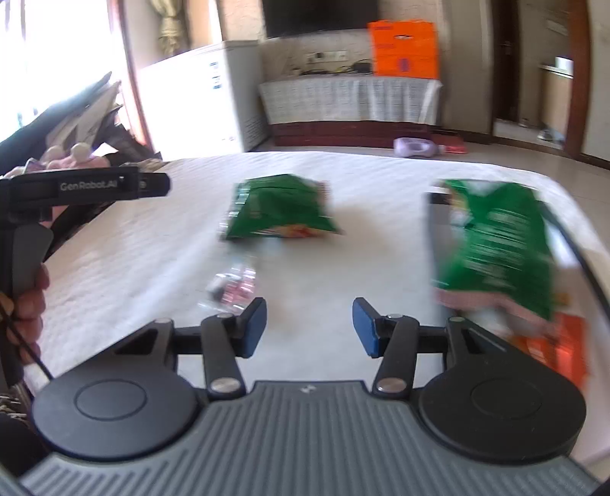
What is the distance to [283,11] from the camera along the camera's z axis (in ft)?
5.590

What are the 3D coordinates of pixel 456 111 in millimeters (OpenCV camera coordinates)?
(1136, -936, 1824)

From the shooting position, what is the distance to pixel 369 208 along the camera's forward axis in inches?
14.33

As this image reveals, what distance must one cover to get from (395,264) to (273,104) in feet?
6.211

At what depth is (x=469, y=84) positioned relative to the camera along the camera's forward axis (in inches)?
65.47

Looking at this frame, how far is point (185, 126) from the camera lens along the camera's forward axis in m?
1.933

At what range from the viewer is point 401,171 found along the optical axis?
1.465ft

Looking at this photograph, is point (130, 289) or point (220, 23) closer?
point (130, 289)

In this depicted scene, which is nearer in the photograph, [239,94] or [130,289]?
[130,289]

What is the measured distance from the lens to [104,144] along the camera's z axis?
1.150 meters

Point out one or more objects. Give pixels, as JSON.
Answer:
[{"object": "small clear wrapped candy", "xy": [233, 285]}]

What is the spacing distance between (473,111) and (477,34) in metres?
0.633

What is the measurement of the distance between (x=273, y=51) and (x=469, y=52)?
1570 mm

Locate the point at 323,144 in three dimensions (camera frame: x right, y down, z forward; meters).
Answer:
(0.104, -0.631, 1.968)

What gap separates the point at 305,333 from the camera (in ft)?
0.723

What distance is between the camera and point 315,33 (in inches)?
71.82

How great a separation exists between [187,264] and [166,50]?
264.1 cm

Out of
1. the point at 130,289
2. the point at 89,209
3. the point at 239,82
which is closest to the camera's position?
the point at 130,289
